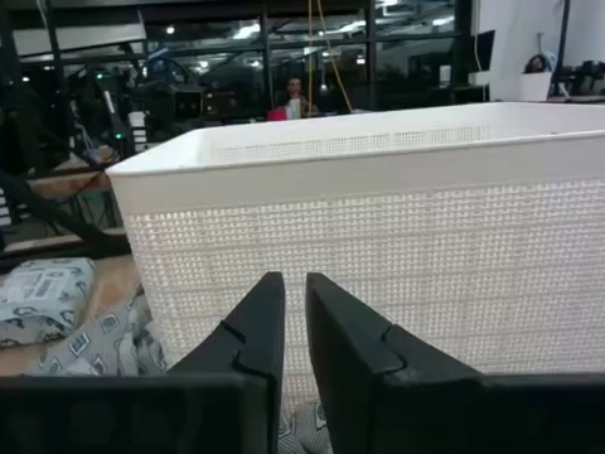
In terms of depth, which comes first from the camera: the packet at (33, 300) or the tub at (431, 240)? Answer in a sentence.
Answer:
In this photo, of the packet at (33, 300) and the tub at (431, 240), the one closer to the camera is the tub.
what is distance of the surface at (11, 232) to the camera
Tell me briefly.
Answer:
The surface at (11, 232) is at a depth of 75.0 centimetres.
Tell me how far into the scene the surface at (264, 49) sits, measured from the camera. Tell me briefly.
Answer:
The camera depth at the surface at (264, 49) is 415.8 centimetres.
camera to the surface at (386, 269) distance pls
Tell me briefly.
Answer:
The surface at (386, 269) is at a depth of 25.0 centimetres.
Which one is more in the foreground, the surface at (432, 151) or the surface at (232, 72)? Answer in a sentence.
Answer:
The surface at (432, 151) and the surface at (232, 72) differ in depth, and the closer of them is the surface at (432, 151).
